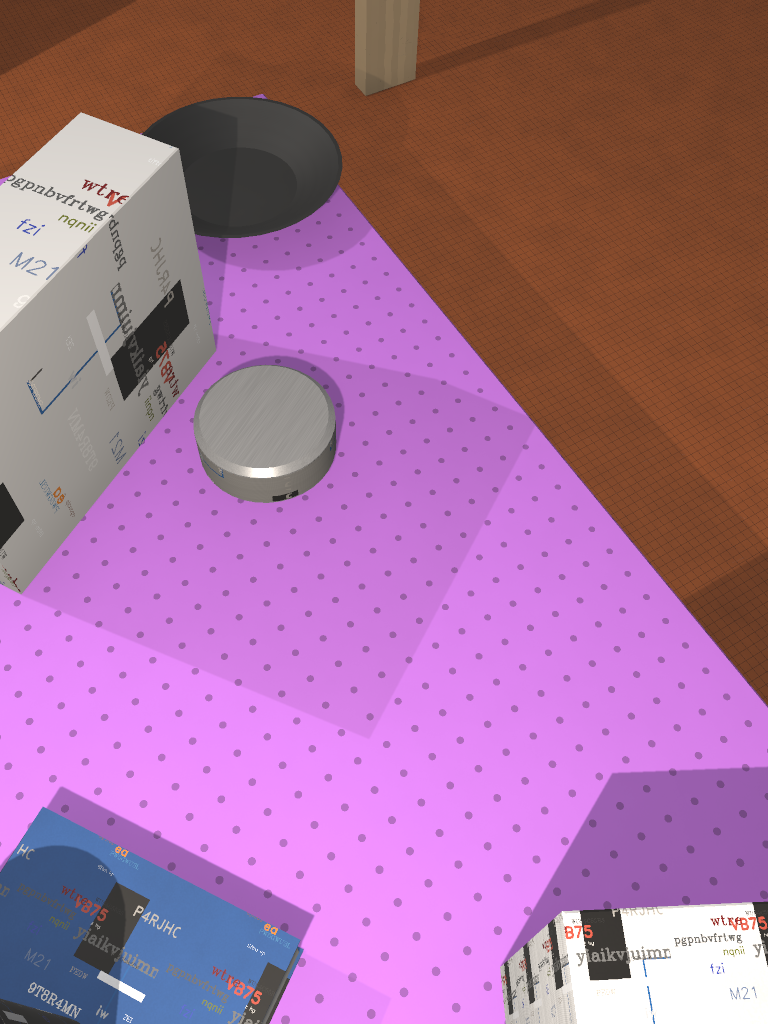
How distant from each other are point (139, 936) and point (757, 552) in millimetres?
1102

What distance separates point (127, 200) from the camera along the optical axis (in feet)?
1.574

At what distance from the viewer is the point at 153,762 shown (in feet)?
1.613

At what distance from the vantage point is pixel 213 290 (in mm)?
668

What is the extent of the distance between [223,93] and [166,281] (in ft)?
4.763

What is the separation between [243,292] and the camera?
66.7cm

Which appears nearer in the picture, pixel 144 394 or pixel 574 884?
pixel 574 884

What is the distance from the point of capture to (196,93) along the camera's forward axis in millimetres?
1818

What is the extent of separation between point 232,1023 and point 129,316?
0.355 metres

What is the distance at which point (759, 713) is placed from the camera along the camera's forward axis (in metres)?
0.514

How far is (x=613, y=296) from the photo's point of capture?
61.64 inches

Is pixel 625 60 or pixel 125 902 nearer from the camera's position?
pixel 125 902

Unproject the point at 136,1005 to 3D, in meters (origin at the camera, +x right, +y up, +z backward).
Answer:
(-0.105, -0.210, -0.404)

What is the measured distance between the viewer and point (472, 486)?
58.7 centimetres

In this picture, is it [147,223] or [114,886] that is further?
[147,223]

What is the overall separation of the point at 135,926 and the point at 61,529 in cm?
23.0

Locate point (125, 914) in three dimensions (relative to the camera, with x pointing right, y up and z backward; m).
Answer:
(-0.115, -0.179, -0.422)

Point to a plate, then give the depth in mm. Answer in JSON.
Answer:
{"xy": [250, 164], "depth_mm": 733}
